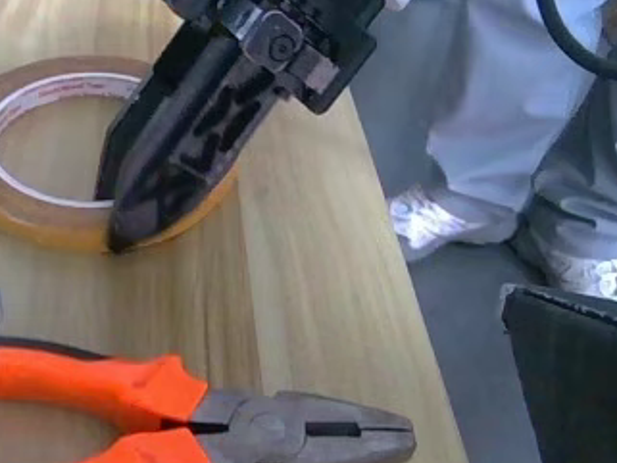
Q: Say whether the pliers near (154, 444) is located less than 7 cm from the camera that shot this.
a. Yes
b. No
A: b
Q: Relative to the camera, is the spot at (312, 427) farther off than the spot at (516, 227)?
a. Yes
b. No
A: b
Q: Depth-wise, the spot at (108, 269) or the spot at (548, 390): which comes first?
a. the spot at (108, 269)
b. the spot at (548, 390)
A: b
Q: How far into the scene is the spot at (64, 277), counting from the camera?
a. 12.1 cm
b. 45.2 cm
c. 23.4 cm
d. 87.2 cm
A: c
